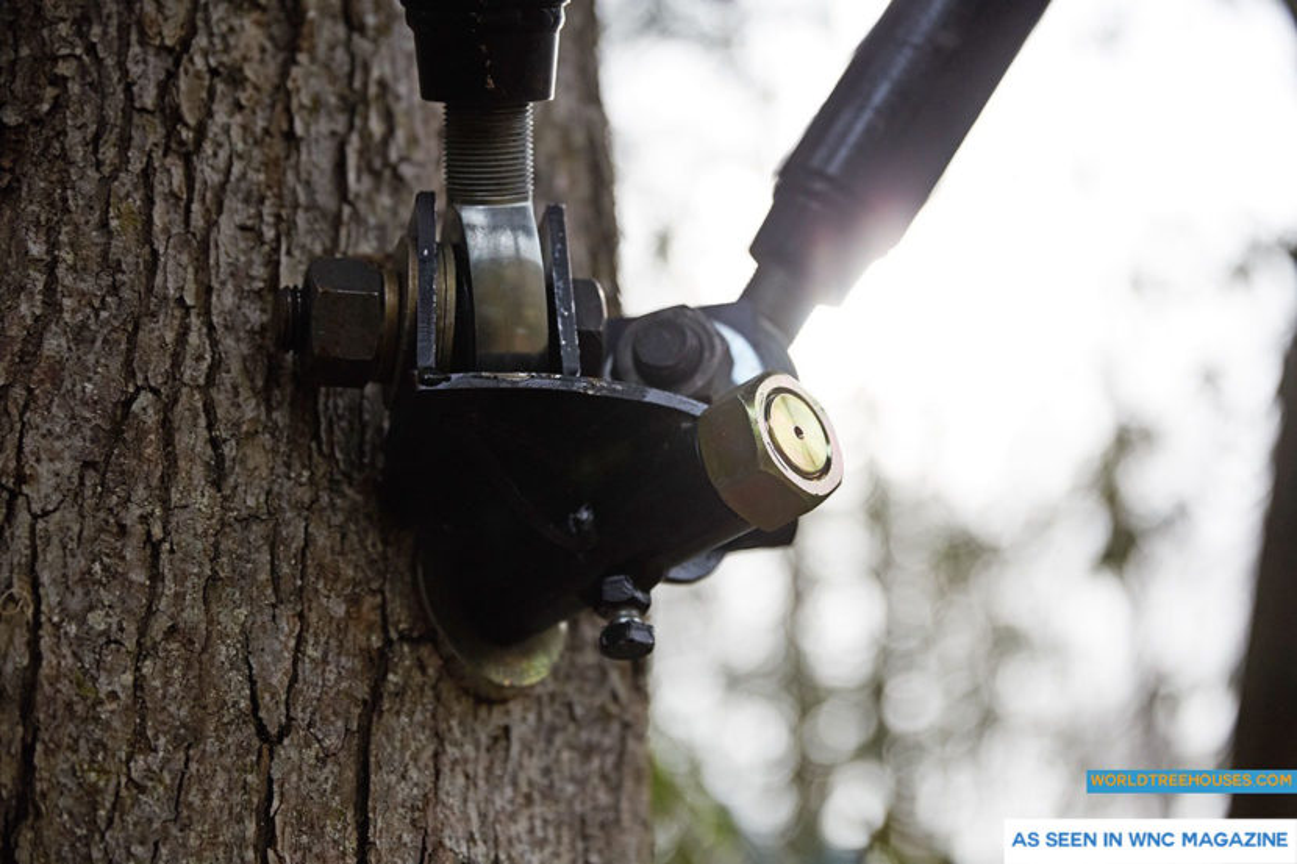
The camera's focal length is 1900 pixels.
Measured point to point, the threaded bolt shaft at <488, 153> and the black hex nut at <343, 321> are 85 mm apart.
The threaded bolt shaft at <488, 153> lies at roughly 709 mm from the camera.
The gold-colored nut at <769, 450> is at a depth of 617 mm.
